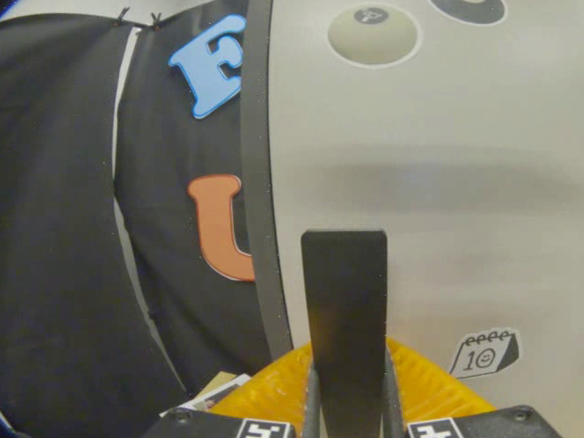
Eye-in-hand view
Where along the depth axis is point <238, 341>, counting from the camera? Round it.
72cm

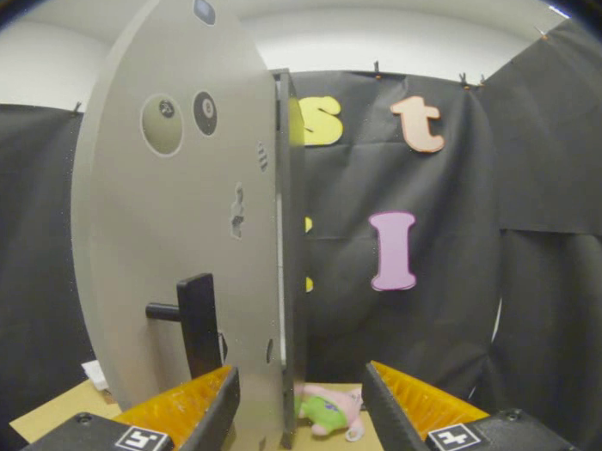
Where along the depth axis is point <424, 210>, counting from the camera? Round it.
92cm

